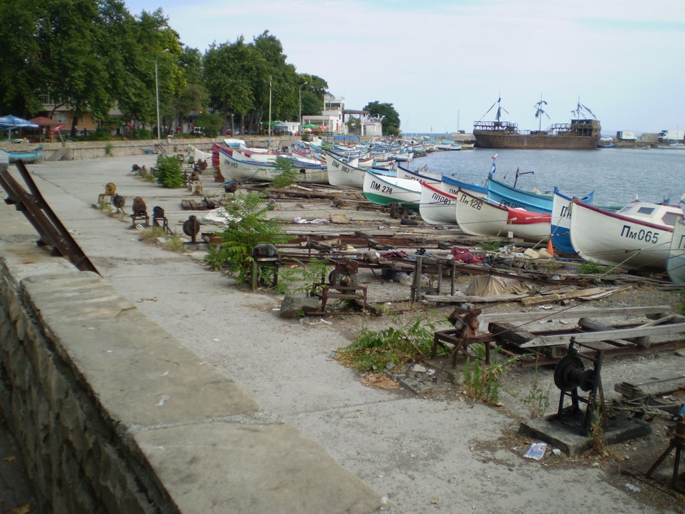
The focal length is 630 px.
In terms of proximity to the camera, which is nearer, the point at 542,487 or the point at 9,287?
the point at 542,487

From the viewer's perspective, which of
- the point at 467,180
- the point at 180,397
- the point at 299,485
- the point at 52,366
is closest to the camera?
the point at 299,485

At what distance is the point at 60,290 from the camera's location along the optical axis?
5.48m

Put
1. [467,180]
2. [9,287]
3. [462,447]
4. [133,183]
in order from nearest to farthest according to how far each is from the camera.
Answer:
1. [462,447]
2. [9,287]
3. [133,183]
4. [467,180]

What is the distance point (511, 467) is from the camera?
481 cm

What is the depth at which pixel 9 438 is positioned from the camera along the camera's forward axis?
20.4ft

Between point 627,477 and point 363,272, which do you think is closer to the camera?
point 627,477

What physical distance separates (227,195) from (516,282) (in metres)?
17.3

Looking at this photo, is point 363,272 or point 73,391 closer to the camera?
point 73,391

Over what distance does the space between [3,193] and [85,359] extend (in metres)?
18.1

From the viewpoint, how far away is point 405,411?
229 inches

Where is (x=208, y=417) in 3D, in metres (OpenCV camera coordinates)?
(-0.67, 0.81, 3.19)

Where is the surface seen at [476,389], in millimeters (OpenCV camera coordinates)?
(1320, 1307, 6242)

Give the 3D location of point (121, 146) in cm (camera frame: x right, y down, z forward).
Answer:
(-2016, -1010, 5784)

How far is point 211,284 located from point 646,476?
7697 millimetres

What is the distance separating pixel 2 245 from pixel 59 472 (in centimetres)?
436

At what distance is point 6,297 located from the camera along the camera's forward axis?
627 centimetres

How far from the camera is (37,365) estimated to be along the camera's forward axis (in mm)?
4789

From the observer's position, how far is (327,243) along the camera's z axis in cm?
1490

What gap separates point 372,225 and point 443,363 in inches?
568

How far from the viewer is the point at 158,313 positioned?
28.9ft

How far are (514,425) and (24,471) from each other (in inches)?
170

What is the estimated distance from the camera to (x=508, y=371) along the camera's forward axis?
276 inches
